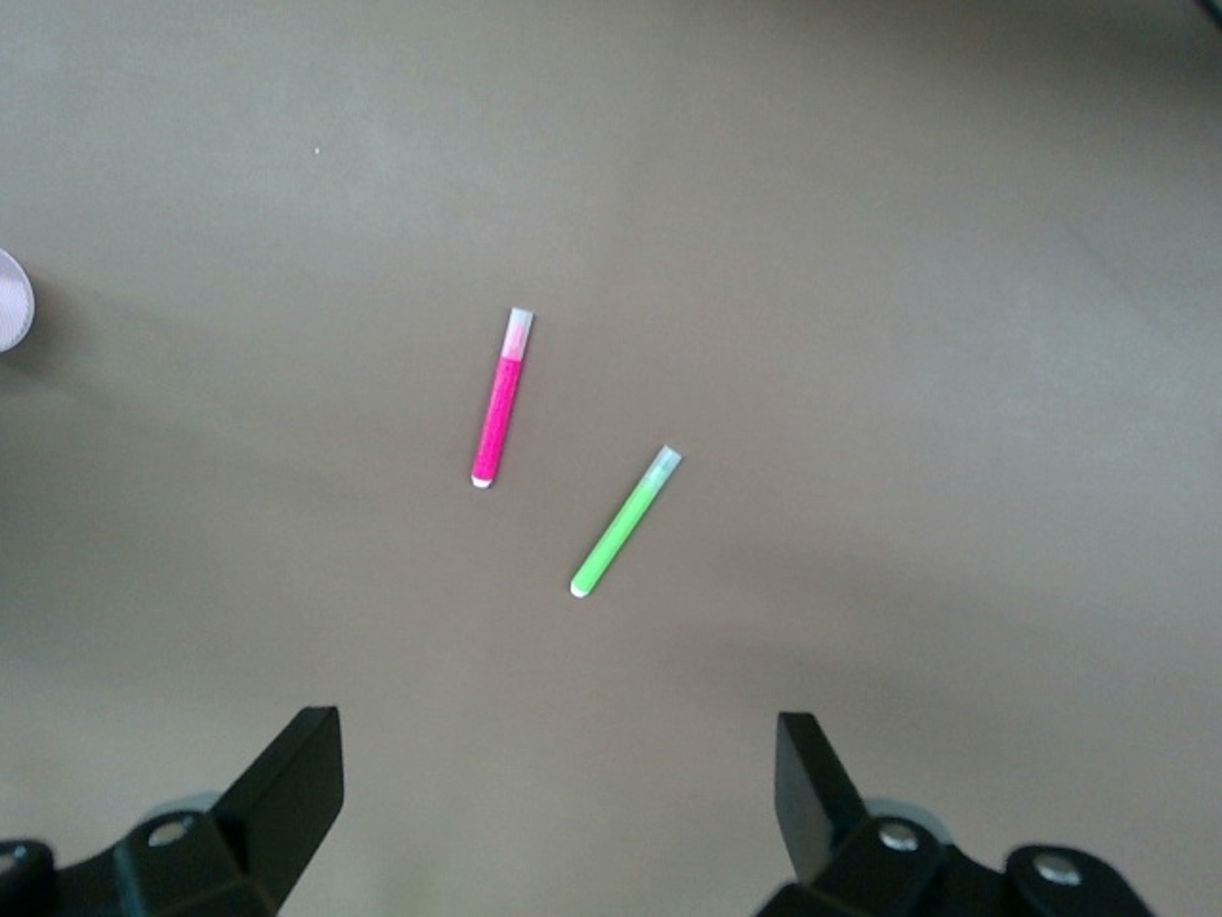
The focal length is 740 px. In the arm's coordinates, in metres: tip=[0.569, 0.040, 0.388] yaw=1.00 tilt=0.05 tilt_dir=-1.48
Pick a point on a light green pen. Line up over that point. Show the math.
Light green pen: at (642, 495)
Where the gripper would land: (617, 464)
Gap right in the image ≈ 0.018 m
Gap up in the image ≈ -0.023 m
Image right, in the arm's axes = (cos(yaw), sin(yaw)) = (cos(1.00), sin(1.00)) = (0.540, 0.841)
Image up, in the arm's axes = (-sin(yaw), cos(yaw)) = (-0.841, 0.540)
Move = gap right × image right + gap up × image up = 0.018 × (0.540, 0.841) + (-0.023) × (-0.841, 0.540) = (0.029, 0.003) m
Target = tip + move = (0.569, 0.040) + (0.029, 0.003) = (0.598, 0.043) m
Distance to move = √(0.029² + 0.003²) = 0.029 m
Already lined up (within 0.02 m)? 0.029 ≥ 0.02, so no
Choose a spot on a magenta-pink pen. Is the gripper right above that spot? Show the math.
Magenta-pink pen: at (485, 467)
Where the gripper would land: (617, 464)
Gap right in the image ≈ -0.097 m
Gap up in the image ≈ -0.001 m
Image right, in the arm's axes = (cos(yaw), sin(yaw)) = (cos(1.00), sin(1.00)) = (0.540, 0.841)
Image up, in the arm's axes = (-sin(yaw), cos(yaw)) = (-0.841, 0.540)
Move = gap right × image right + gap up × image up = -0.097 × (0.540, 0.841) + (-0.001) × (-0.841, 0.540) = (-0.052, -0.082) m
Target = tip + move = (0.569, 0.040) + (-0.052, -0.082) = (0.517, -0.042) m
Distance to move = √((-0.052)² + (-0.082)²) = 0.097 m
Lined up (within 0.02 m)? 0.097 ≥ 0.02, so no
